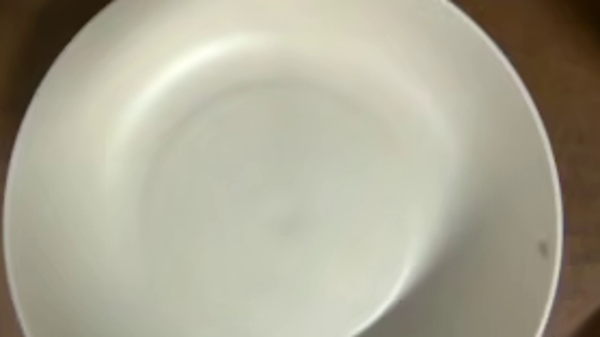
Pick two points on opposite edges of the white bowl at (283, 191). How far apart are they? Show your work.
True size ≈ 20.0 cm
Edges: (5, 226), (560, 226)
Size in the image = 560 − 5 = 555 px
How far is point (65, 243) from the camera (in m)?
0.280
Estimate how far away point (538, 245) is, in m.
0.251
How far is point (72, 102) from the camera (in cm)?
27.8
